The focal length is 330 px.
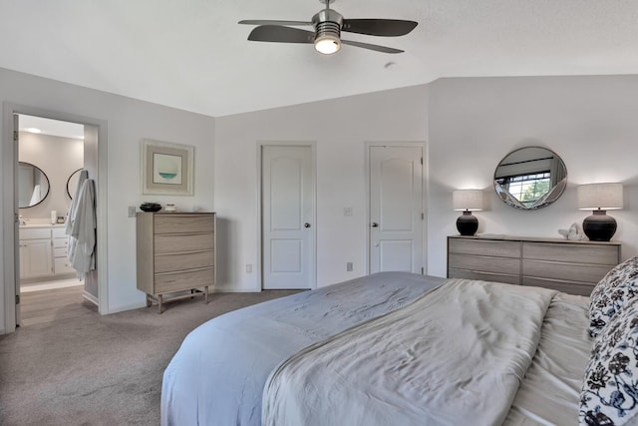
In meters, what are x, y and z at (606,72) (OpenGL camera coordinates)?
(2.72, 1.33, -3.08)

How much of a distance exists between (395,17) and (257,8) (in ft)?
3.55

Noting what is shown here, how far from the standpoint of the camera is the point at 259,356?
3.21ft

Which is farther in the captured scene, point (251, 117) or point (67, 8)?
point (251, 117)

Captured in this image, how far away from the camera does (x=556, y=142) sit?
3.27 metres

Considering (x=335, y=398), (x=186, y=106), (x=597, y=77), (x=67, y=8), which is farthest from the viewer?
(x=186, y=106)

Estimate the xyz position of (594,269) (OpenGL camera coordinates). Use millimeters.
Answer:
(2309, -476, -2723)

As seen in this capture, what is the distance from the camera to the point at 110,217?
3342mm

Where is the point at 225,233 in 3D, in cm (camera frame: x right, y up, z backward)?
(-120, -27, -420)

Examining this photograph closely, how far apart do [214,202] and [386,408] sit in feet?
12.6

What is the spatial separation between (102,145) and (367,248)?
314 cm

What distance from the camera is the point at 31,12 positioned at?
233cm

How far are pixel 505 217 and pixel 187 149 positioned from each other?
373cm

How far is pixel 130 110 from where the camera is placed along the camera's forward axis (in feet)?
11.4

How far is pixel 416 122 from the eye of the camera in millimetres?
4043

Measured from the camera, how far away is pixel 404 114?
13.3ft

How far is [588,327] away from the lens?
1.19m

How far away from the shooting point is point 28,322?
301 centimetres

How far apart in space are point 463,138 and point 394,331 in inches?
125

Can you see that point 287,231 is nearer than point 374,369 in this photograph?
No

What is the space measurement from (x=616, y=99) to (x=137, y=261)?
505 centimetres

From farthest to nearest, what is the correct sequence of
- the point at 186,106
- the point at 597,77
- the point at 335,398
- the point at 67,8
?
the point at 186,106 > the point at 597,77 > the point at 67,8 > the point at 335,398
